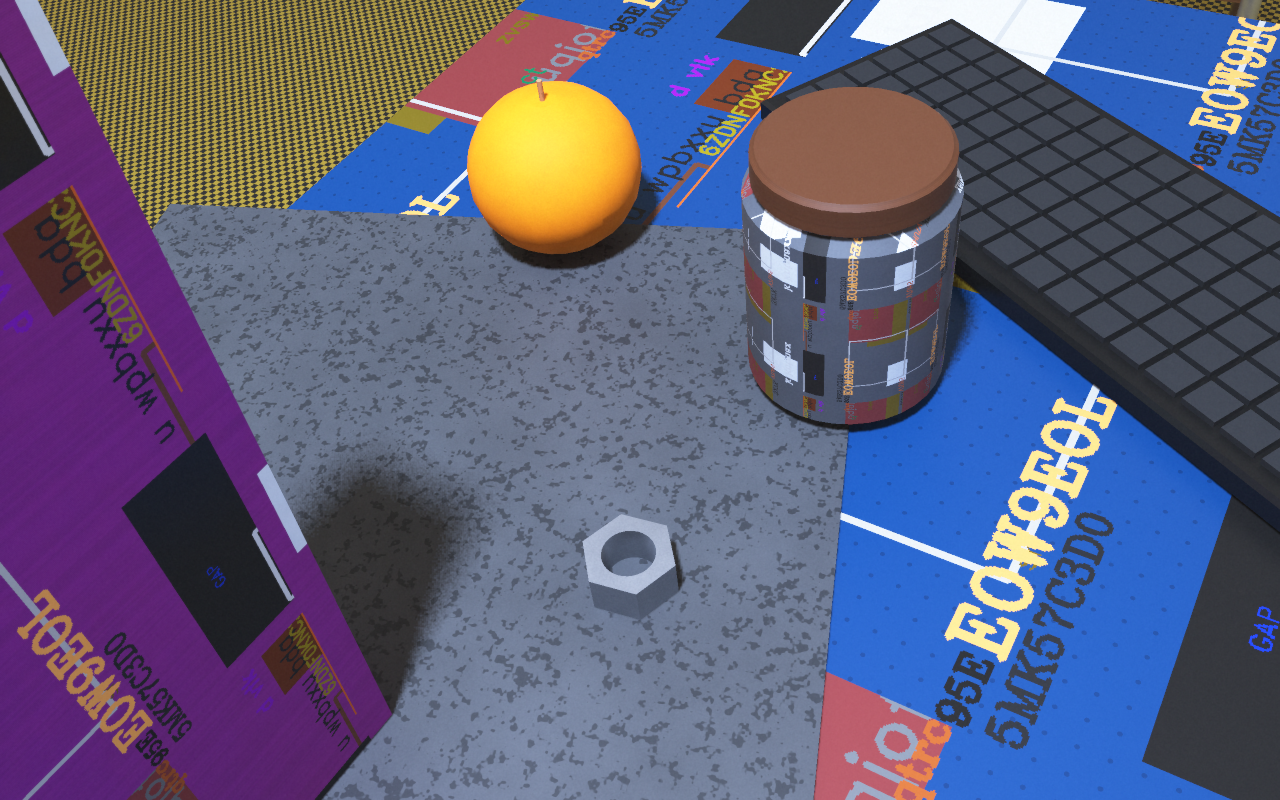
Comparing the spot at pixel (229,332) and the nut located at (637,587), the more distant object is the spot at pixel (229,332).
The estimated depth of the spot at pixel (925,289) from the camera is forty-six centimetres.
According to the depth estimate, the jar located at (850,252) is forty-three centimetres from the camera.
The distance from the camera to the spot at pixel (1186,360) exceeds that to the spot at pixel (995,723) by eight centimetres.
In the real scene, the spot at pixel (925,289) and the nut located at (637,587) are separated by fifteen centimetres, point to point.
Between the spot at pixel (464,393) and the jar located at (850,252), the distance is nineteen centimetres.
